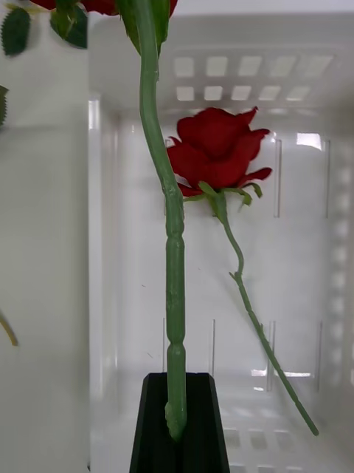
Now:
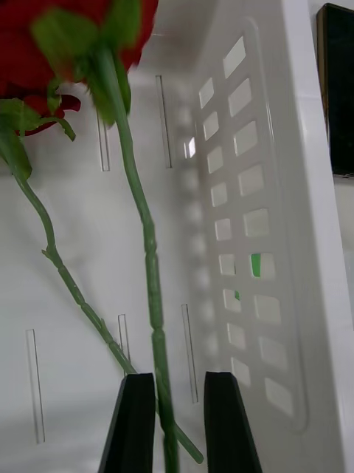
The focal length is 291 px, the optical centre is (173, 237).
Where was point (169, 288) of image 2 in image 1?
[310, 308]
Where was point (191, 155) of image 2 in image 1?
[345, 208]
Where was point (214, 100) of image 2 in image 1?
out of view
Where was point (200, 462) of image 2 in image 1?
[316, 434]
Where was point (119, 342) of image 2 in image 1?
[268, 339]
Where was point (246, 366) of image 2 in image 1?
out of view
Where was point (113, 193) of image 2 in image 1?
[279, 234]
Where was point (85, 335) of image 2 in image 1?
[246, 330]
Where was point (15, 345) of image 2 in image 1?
[202, 327]
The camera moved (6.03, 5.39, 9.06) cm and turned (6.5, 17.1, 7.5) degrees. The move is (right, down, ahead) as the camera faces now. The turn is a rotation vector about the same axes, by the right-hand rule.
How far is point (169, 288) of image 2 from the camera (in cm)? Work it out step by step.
Same point in image 1: (310, 308)
Lens distortion: small
With the camera's turn undone = (310, 308) rotated by (-6.5, -17.1, -7.5) degrees = (226, 324)
Parallax in x = 226 - 169 = 57 px
Pixels from centre = 226 - 173 = 53 px
Depth = (focal length × move right - pixels from centre × move ahead) / parallax = (291 × 6.03 - 53 × 9.06) / 57 = (1754.73 - 480.18) / 57 = 1274.55 / 57 = 22.4 cm
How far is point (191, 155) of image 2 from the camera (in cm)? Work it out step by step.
Same point in image 1: (345, 208)
Lens distortion: small
With the camera's turn undone = (345, 208) rotated by (-6.5, -17.1, -7.5) degrees = (240, 228)
Parallax in y = 228 - 155 = 73 px
Pixels from centre = 228 - 237 = -9 px
Depth = (focal length × move down - pixels from centre × move ahead) / parallax = (291 × 5.39 - (-9) × 9.06) / 73 = (1568.49 - (-81.54)) / 73 = 1650.03 / 73 = 22.6 cm
